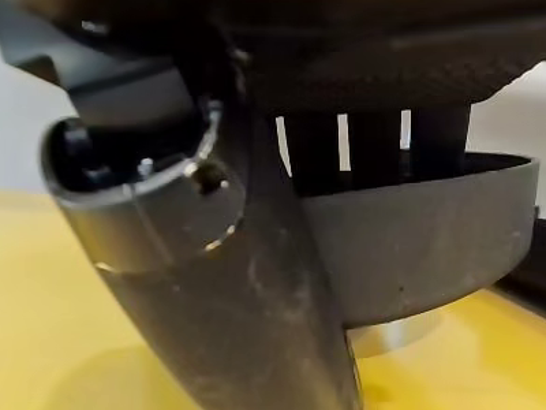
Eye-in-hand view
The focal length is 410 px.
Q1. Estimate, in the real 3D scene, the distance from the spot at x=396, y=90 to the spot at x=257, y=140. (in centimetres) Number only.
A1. 2.8

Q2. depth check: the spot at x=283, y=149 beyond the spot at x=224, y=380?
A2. Yep

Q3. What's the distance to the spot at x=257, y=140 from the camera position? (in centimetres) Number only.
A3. 6.6

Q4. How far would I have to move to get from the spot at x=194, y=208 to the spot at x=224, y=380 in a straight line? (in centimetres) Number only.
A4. 3.1

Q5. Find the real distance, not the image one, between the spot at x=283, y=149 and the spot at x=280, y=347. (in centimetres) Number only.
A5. 6.8

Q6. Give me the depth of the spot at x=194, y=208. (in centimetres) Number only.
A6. 6.0

